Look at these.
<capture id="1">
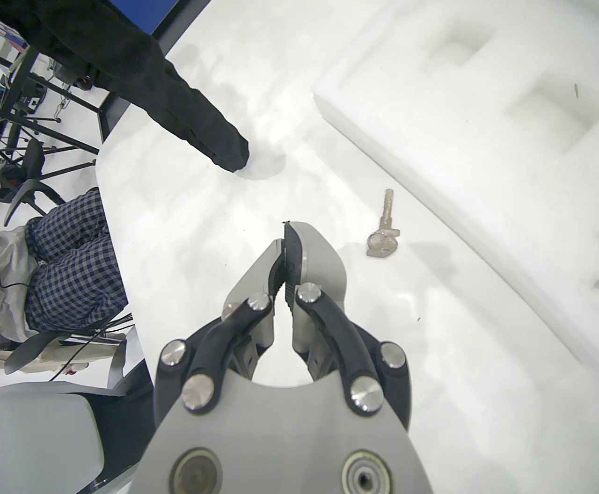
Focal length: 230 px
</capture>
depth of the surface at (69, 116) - 223.9 centimeters.
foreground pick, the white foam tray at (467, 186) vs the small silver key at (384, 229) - The white foam tray.
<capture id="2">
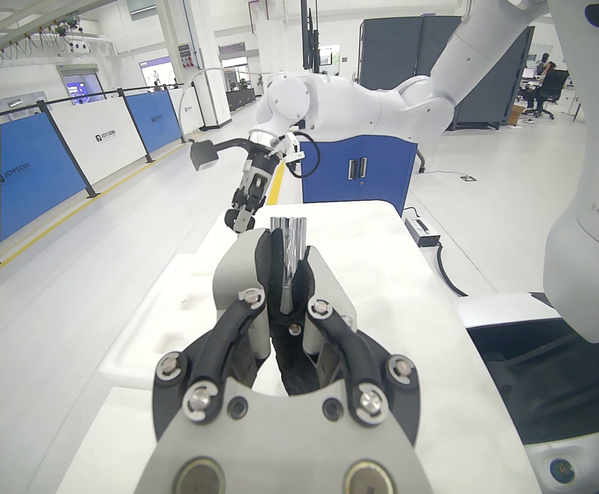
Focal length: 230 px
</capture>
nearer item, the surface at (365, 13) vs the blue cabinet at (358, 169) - The blue cabinet at (358, 169).
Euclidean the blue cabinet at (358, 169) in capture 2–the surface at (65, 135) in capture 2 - 353.8 centimeters.
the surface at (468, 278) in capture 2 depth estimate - 125.6 centimeters.
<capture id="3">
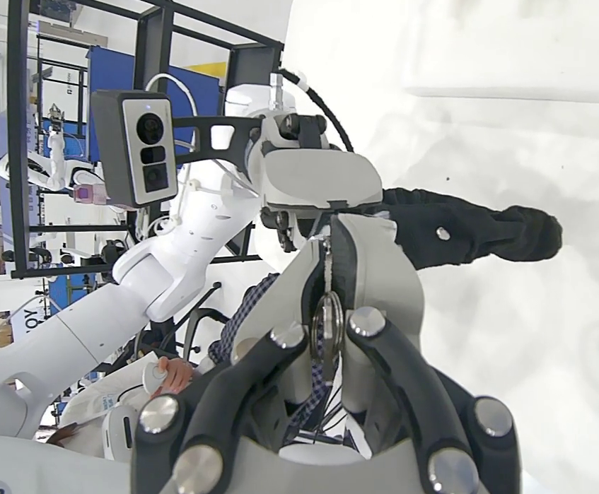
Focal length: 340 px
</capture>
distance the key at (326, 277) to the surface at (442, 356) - 40.7 centimeters.
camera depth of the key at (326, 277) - 11.5 centimeters.
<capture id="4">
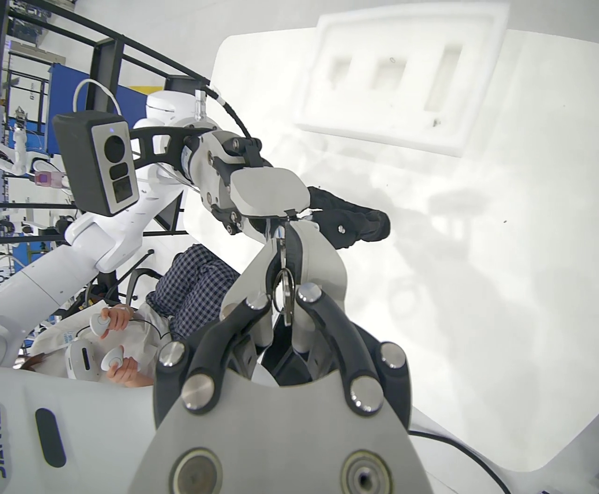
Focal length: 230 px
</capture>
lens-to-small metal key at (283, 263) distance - 11.7 centimeters.
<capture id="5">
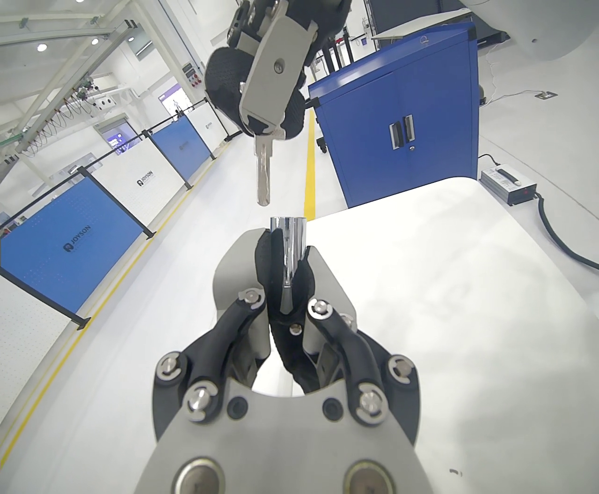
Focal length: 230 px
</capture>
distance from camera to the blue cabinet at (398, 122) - 92.0 centimeters.
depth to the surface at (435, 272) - 37.2 centimeters.
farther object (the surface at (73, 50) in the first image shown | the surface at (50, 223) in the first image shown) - The surface at (50, 223) in the first image shown.
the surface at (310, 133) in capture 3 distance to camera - 19.3 centimeters.
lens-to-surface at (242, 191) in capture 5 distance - 288.7 centimeters.
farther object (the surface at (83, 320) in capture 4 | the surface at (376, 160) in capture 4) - The surface at (83, 320) in capture 4.
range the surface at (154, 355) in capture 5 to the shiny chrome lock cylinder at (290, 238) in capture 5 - 177.4 centimeters.
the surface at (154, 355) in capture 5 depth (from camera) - 147.1 centimeters.
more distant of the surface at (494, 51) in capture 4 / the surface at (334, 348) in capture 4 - The surface at (494, 51) in capture 4.
